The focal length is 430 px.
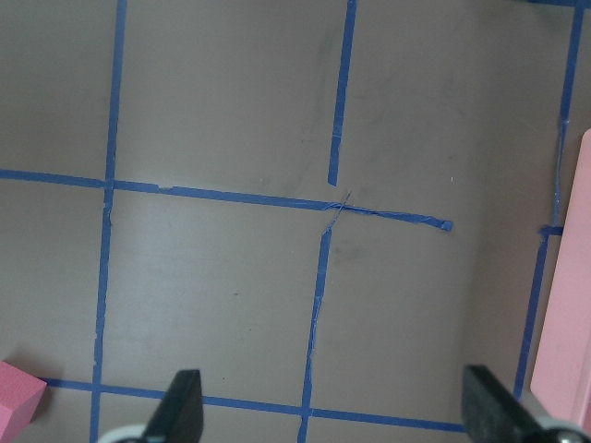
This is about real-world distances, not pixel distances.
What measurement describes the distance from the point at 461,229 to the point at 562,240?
0.355 ft

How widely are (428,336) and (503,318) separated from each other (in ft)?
0.278

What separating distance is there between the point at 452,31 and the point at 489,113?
0.306ft

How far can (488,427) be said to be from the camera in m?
0.125

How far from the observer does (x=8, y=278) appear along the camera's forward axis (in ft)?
1.596

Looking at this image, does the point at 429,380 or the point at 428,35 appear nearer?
the point at 428,35

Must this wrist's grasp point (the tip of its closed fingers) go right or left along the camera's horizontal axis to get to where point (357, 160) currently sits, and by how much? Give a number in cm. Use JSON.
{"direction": "right", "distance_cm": 5.4}

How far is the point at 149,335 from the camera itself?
489 millimetres

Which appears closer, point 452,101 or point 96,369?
point 452,101

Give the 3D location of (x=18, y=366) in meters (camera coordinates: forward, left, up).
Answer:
(0.497, 0.325, -0.168)

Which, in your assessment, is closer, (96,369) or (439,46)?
(439,46)

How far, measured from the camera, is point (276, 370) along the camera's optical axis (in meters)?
0.489

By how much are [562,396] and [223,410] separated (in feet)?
1.173

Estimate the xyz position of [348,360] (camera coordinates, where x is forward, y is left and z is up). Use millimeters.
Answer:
(485, -59, -156)

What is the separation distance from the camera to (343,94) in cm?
45.4

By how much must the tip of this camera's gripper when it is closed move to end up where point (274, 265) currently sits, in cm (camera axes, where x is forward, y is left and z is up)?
(31.6, 3.7, 1.1)

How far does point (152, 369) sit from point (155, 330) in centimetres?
4.7

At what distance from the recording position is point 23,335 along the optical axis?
1.619ft

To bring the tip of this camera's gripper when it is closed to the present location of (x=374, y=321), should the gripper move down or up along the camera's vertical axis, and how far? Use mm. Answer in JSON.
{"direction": "down", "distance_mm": 53}

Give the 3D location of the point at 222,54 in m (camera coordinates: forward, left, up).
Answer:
(0.453, 0.079, 0.178)

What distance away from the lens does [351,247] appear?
472mm

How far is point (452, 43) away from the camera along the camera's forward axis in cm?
44.6

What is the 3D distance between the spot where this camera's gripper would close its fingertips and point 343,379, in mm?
352

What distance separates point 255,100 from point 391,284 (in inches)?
9.85

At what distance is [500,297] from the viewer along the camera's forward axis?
0.473 meters
